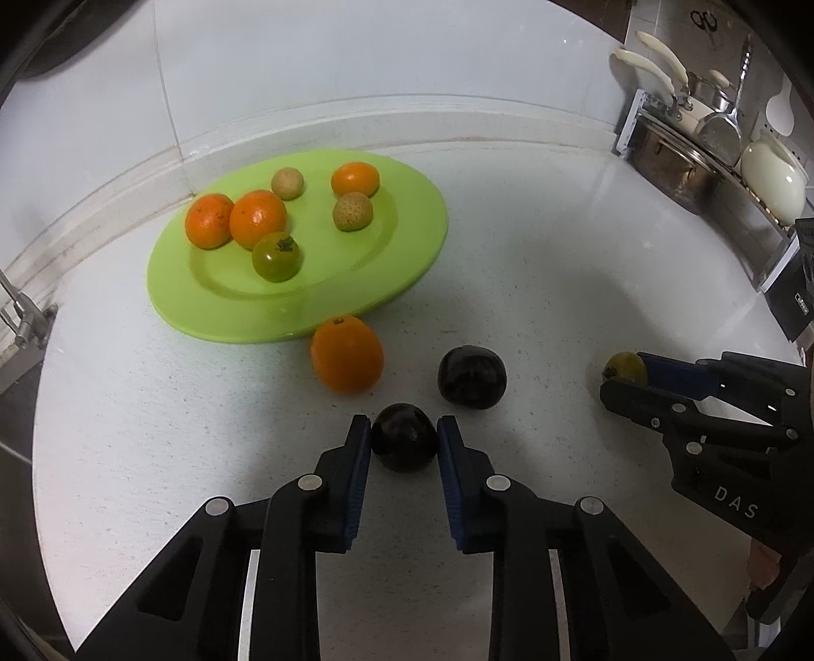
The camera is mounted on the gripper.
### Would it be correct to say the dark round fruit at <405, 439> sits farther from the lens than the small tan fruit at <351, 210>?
No

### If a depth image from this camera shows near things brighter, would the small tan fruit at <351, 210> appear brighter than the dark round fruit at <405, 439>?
No

